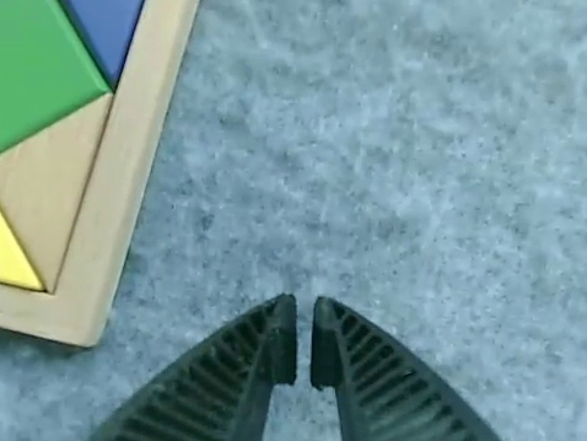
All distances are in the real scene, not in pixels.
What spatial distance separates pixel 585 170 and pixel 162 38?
0.110 m

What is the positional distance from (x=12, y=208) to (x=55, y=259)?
0.052 ft

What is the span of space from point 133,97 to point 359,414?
0.293 feet

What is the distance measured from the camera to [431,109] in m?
0.138

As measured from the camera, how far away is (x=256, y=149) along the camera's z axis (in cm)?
13.9

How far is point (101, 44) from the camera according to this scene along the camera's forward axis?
0.446 feet

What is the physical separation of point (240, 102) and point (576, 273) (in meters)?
0.094

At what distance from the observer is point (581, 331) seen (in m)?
0.131

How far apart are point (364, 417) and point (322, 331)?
2.6cm

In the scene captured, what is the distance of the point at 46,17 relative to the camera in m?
0.136

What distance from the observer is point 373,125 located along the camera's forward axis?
13.9 cm

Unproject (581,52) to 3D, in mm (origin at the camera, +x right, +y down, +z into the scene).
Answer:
(75, -44, 139)

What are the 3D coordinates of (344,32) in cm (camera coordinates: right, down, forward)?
(1.3, -4.9, 14.2)

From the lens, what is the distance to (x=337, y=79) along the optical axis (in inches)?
5.52

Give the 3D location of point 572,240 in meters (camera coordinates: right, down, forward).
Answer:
(0.069, 0.005, 0.133)

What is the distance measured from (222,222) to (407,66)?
61 millimetres

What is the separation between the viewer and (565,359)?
0.130 metres

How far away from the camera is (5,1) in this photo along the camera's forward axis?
137 millimetres
